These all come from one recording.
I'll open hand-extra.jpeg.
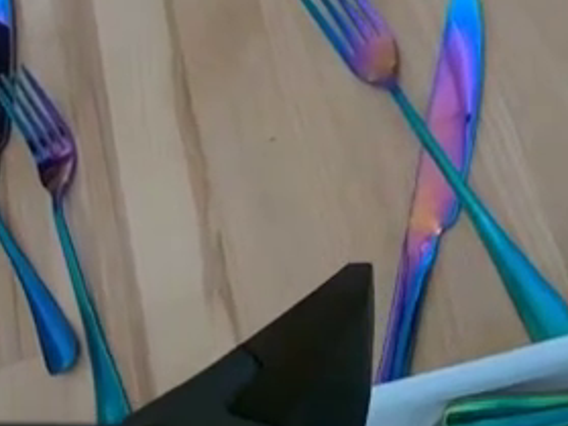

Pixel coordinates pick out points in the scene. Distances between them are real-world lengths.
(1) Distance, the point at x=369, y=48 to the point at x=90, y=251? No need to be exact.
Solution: ~17 cm
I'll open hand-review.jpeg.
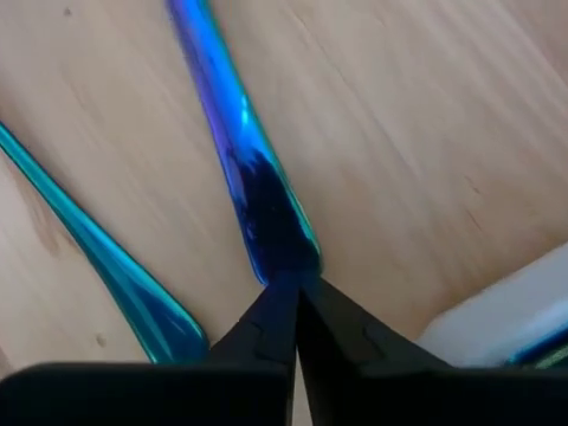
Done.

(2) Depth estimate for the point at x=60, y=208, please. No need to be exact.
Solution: 11 cm from the camera.
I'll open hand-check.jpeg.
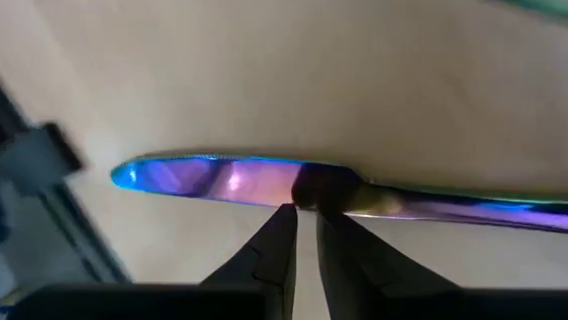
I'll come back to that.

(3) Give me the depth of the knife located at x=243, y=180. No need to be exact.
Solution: About 12 cm.
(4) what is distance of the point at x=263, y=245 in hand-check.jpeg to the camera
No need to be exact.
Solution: The camera is 7 cm from the point at x=263, y=245 in hand-check.jpeg.
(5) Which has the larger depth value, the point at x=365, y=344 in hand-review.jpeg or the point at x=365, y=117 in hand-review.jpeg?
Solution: My answer is the point at x=365, y=117 in hand-review.jpeg.
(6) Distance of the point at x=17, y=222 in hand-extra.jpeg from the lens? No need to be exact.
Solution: 37 cm or so.
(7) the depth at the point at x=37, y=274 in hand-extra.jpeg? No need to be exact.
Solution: The camera is 36 cm from the point at x=37, y=274 in hand-extra.jpeg.
